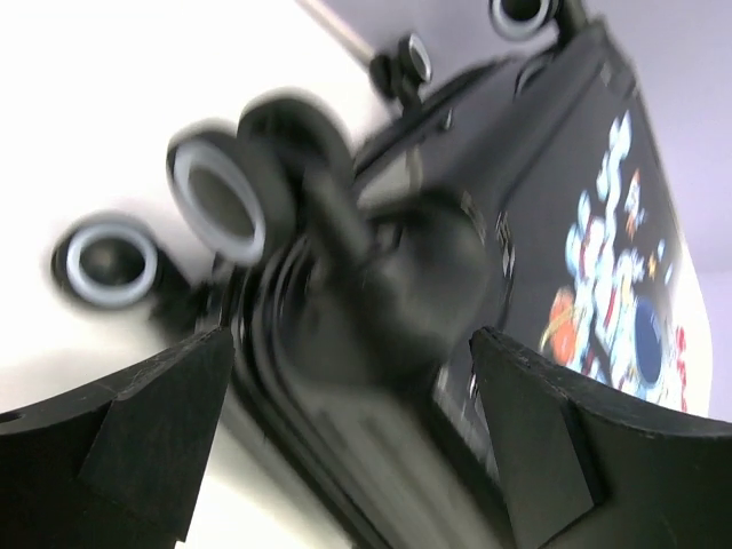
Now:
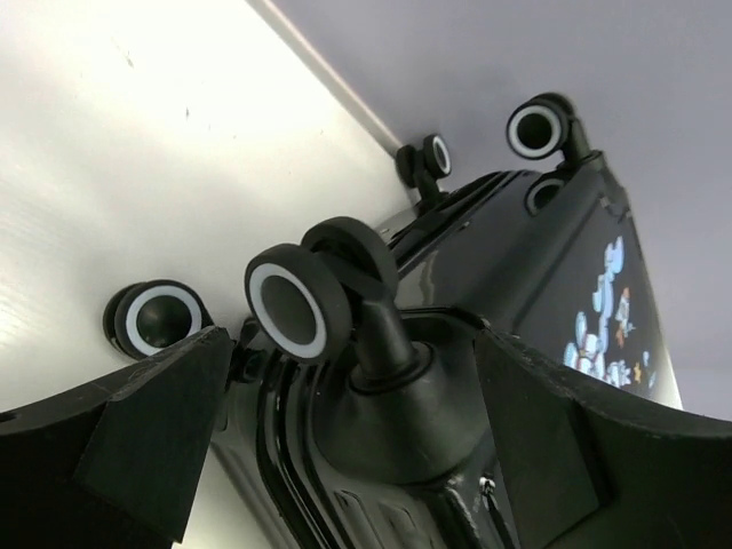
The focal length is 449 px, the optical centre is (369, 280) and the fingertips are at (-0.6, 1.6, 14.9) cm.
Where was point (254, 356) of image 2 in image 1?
[218, 288]
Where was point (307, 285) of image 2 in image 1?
[237, 167]
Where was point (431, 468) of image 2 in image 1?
[405, 365]
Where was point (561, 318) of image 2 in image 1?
[558, 199]
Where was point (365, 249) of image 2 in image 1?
[303, 123]
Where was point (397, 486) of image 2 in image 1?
[370, 389]
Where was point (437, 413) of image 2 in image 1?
[408, 305]
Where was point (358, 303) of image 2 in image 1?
[299, 184]
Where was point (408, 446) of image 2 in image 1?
[377, 344]
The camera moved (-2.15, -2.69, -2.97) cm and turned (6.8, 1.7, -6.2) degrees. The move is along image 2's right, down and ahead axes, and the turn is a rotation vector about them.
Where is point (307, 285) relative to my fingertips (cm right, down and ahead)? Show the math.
Same point in image 1: (237, 167)
Lens distortion: small
Corrected for the turn = (237, 167) rotated by (-6.8, -1.7, 6.2) degrees = (236, 207)
Disparity in y = 207 − 285 = -78 px
Pixels from centre = 207 − 280 = -73 px
Depth = (focal length × move down − pixels from centre × move ahead) / disparity = (449 × (-2.69) − (-73) × (-2.97)) / (-78) = (-1207.81 − 216.81) / (-78) = -1424.62 / (-78) = 18.3 cm
Right of the camera = (x − centre x) × depth / focal length = (307 − 369) × 18.3 / 449 = -2.5 cm
Down from the camera = (y − centre y) × depth / focal length = (285 − 280) × 18.3 / 449 = 0.2 cm
Offset = (right, down, depth) − fingertips = (-2.5, 0.2, 18.3) − (-0.6, 1.6, 14.9) = (-1.9, -1.4, 3.4) cm
Between the fingers? no
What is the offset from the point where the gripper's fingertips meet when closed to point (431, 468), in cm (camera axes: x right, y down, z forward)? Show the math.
Same point in image 1: (405, 365)
Lens distortion: small
Corrected for the turn = (405, 365) rotated by (-6.8, -1.7, 6.2) degrees = (380, 424)
Disparity in x = 380 − 431 = -51 px
Pixels from centre = 380 − 369 = 11 px
Depth = (focal length × move right − pixels from centre × move ahead) / disparity = (449 × (-2.15) − 11 × (-2.97)) / (-51) = (-965.35 − (-32.67)) / (-51) = -932.68 / (-51) = 18.3 cm
Right of the camera = (x − centre x) × depth / focal length = (431 − 369) × 18.3 / 449 = 2.5 cm
Down from the camera = (y − centre y) × depth / focal length = (468 − 280) × 18.3 / 449 = 7.7 cm
Offset = (right, down, depth) − fingertips = (2.5, 7.7, 18.3) − (-0.6, 1.6, 14.9) = (3.1, 6.1, 3.4) cm
Between the fingers? no
